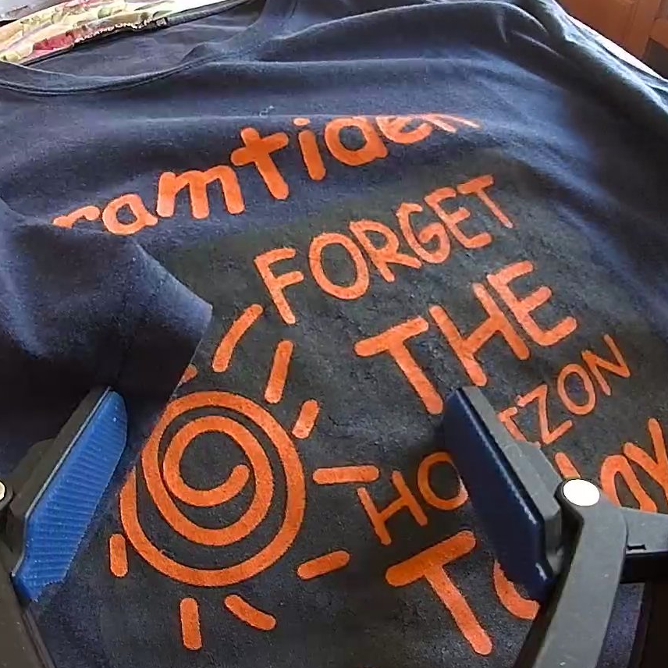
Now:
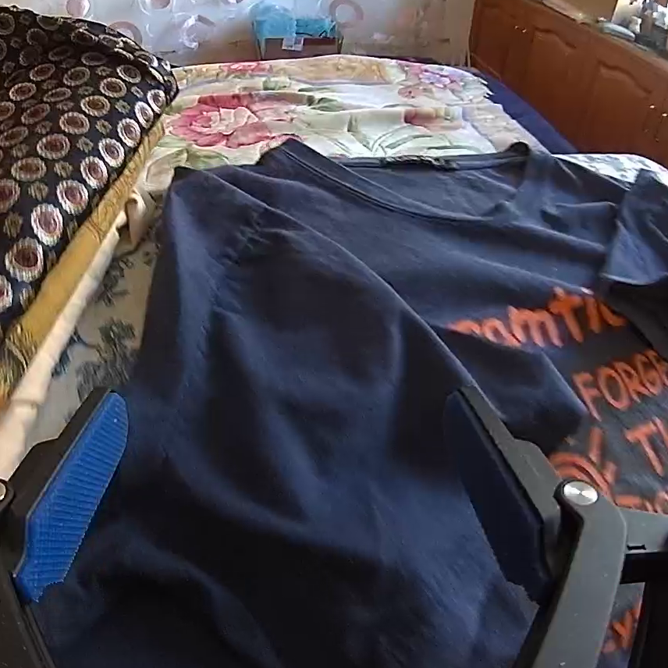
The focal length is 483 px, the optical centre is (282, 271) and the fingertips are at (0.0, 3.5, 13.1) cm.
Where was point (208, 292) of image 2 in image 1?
out of view
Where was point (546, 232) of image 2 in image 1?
[261, 64]
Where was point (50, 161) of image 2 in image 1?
out of view
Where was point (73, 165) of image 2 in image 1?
out of view
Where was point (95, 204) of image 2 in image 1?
out of view
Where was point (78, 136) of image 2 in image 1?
out of view
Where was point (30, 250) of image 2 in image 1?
out of view
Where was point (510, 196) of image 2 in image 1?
[228, 36]
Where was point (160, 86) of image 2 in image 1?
out of view
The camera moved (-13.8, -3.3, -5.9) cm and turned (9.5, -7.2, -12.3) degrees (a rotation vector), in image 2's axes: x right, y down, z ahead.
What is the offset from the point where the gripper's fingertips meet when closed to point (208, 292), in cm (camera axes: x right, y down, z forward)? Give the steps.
In image 1: out of view, so can't triangulate
Estimated depth ≈ 22.7 cm
Right of the camera = (x − centre x) × depth ÷ focal length = (208 − 282) × 22.7 ÷ 483 = -3.5 cm
Down from the camera = (y − centre y) × depth ÷ focal length = (292 − 271) × 22.7 ÷ 483 = 1.0 cm
Offset = (right, down, depth) − fingertips = (-3.5, 1.0, 22.7) − (0.0, 3.5, 13.1) = (-3.5, -2.5, 9.6) cm
If I closed now, would that point be between the fingertips? no
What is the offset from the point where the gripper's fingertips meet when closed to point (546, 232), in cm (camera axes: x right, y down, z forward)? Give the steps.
In image 1: (261, 64)
Lens distortion: too large to triangulate
Estimated depth ≈ 28.1 cm
Right of the camera ≈ 17.3 cm
Down from the camera ≈ -2.6 cm
Offset = (right, down, depth) − fingertips = (17.3, -2.6, 28.1) − (0.0, 3.5, 13.1) = (17.3, -6.1, 15.0) cm
If I closed now, would that point be between the fingertips? no
